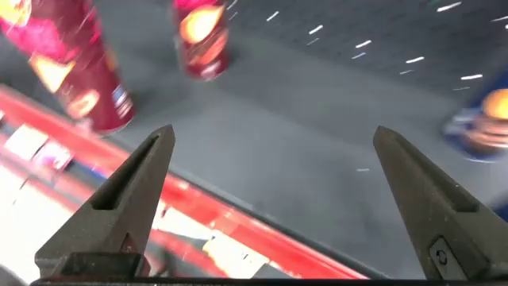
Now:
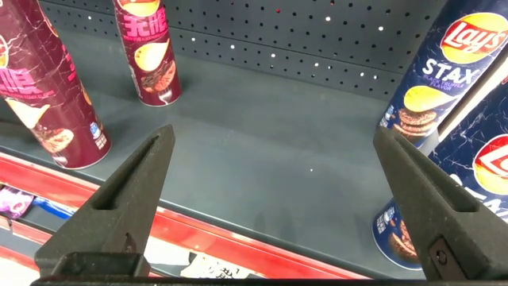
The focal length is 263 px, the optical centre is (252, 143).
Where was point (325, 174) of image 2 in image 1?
[377, 177]
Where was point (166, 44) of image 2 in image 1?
[217, 13]
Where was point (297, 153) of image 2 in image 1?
[346, 149]
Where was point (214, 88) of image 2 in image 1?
[260, 65]
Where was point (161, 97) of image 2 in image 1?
[203, 72]
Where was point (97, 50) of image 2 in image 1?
[142, 13]
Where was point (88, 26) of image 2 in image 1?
out of view
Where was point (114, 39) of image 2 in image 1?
[160, 2]
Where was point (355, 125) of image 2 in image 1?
[415, 124]
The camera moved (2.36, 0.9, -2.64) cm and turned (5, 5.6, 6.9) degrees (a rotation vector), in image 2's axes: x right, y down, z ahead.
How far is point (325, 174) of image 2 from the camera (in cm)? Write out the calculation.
In image 1: (377, 177)
Lens distortion: small
Without the rotation = (377, 177) rotated by (-5, -5.6, -6.9) degrees = (353, 185)
Parallax in x = 353 - 325 = 28 px
Pixels from centre = 353 - 252 = 101 px
Depth = (focal length · move right - pixels from centre · move ahead) / parallax = (263 · 2.36 - 101 · (-2.64)) / 28 = (620.68 - (-266.64)) / 28 = 887.32 / 28 = 31.7 cm
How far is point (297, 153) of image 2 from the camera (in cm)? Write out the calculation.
In image 1: (346, 149)
Lens distortion: small
Without the rotation = (346, 149) rotated by (-5, -5.6, -6.9) degrees = (320, 162)
Parallax in x = 320 - 297 = 23 px
Pixels from centre = 320 - 252 = 68 px
Depth = (focal length · move right - pixels from centre · move ahead) / parallax = (263 · 2.36 - 68 · (-2.64)) / 23 = (620.68 - (-179.52)) / 23 = 800.2 / 23 = 34.8 cm
